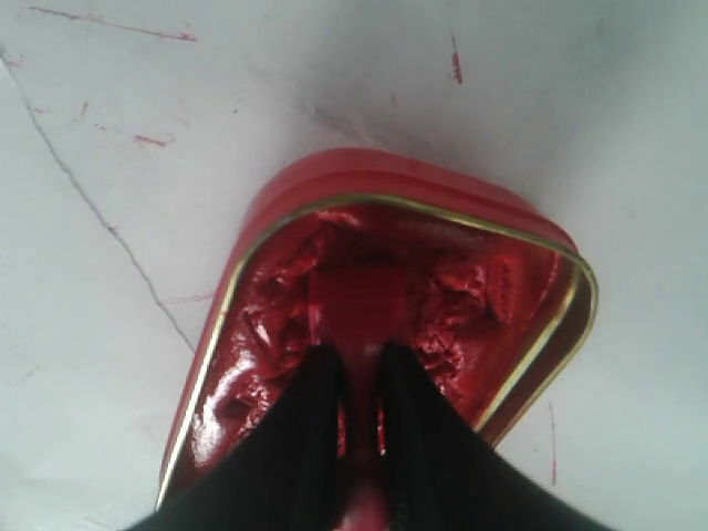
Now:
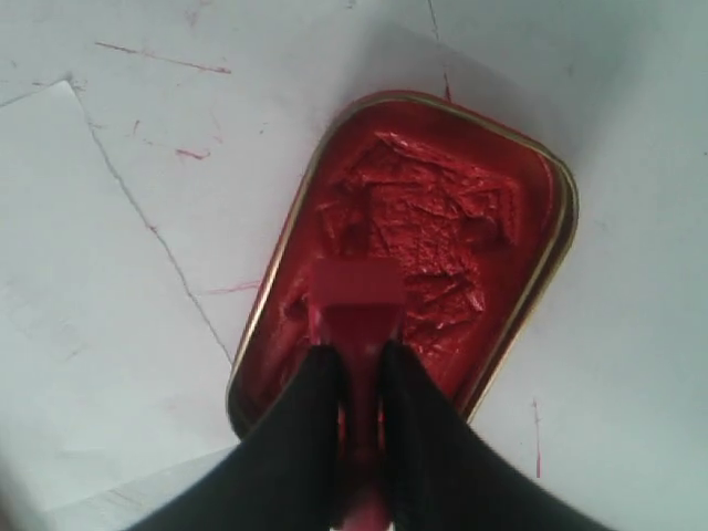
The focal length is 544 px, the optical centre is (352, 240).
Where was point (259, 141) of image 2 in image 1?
[232, 122]
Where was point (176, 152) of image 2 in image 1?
[134, 138]
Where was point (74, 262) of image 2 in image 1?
[22, 270]
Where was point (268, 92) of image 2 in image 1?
[240, 64]
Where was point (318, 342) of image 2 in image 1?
on the gripper
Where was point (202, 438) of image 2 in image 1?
hidden
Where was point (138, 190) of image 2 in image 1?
[92, 184]
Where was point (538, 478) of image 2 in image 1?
[552, 485]
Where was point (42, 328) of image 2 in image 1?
out of view
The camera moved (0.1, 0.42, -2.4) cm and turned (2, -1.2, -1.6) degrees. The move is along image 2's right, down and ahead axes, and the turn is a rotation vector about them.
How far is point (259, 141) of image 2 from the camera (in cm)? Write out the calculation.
Same point in image 1: (232, 122)
Lens distortion: small
Corrected for the turn = (232, 122) rotated by (-2, 1.2, 1.6) degrees = (248, 139)
Shift in x = 248 - 259 = -11 px
Pixels from centre = 248 - 352 = -104 px
Depth = (focal length * move right - pixels from centre * move ahead) / shift = (544 * 0.1 - (-104) * (-2.4)) / (-11) = (54.4 - 249.6) / (-11) = -195.2 / (-11) = 17.7 cm
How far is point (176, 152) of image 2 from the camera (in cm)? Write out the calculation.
Same point in image 1: (134, 138)
Lens distortion: small
Corrected for the turn = (134, 138) rotated by (-2, 1.2, 1.6) degrees = (151, 152)
Shift in x = 151 - 176 = -25 px
Pixels from centre = 151 - 352 = -201 px
Depth = (focal length * move right - pixels from centre * move ahead) / shift = (544 * 0.1 - (-201) * (-2.4)) / (-25) = (54.4 - 482.4) / (-25) = -428 / (-25) = 17.1 cm
